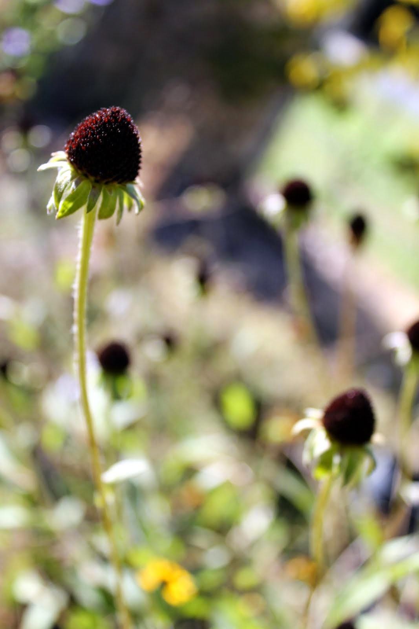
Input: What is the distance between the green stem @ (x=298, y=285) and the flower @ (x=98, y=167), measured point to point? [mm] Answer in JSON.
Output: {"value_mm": 168}
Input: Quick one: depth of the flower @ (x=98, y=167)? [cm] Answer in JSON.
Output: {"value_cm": 19}
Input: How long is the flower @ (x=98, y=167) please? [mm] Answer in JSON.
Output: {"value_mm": 25}
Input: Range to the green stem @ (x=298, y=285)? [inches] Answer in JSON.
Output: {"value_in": 14}
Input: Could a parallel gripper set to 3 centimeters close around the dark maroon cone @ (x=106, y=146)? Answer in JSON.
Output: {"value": true}
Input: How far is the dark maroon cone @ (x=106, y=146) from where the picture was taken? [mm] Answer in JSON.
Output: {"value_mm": 184}
